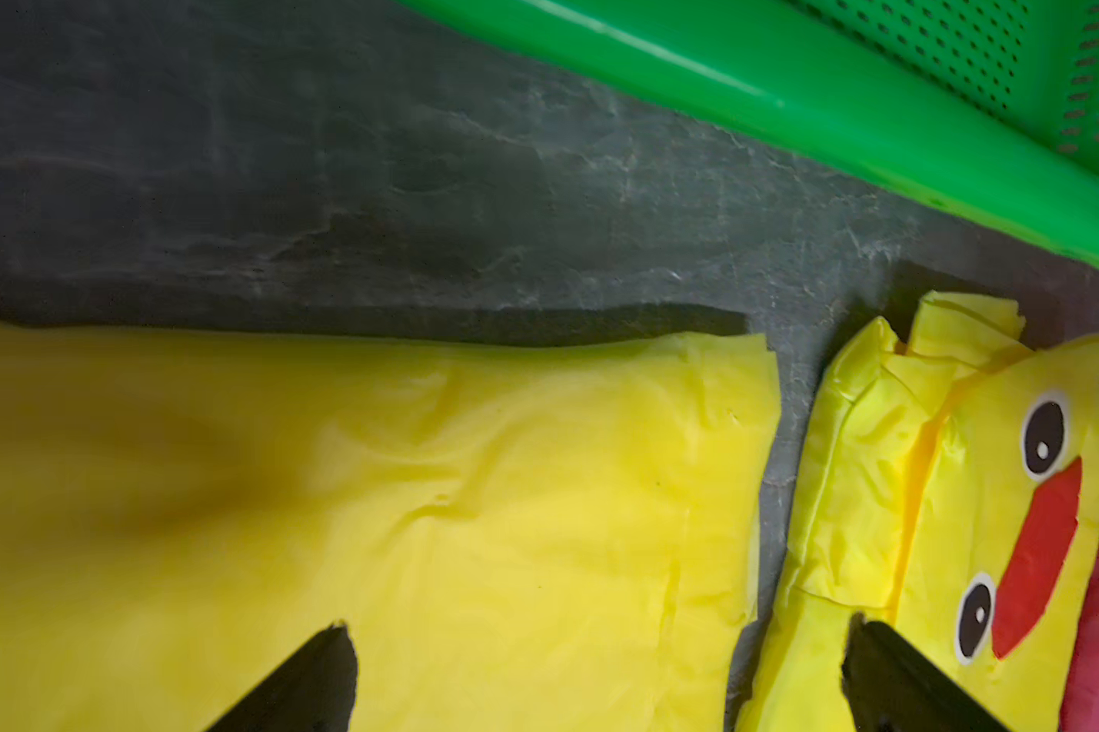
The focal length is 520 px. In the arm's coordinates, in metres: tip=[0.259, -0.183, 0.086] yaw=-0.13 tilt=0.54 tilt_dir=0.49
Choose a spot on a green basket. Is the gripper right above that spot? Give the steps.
Green basket: at (1070, 67)
Where the gripper would land: (504, 504)
Gap right in the picture ≈ 0.272 m
Gap up in the picture ≈ 0.150 m
Picture right, in the arm's axes = (cos(yaw), sin(yaw)) = (cos(-0.13), sin(-0.13)) = (0.992, -0.130)
Picture up, in the arm's axes = (-sin(yaw), cos(yaw)) = (0.130, 0.992)
Move = gap right × picture right + gap up × picture up = 0.272 × (0.992, -0.130) + 0.150 × (0.130, 0.992) = (0.289, 0.113) m
Goal = tip + move = (0.259, -0.183) + (0.289, 0.113) = (0.548, -0.070) m
Length of the move = √(0.289² + 0.113²) = 0.310 m
Lined up (within 0.02 m)? 0.310 ≥ 0.02, so no
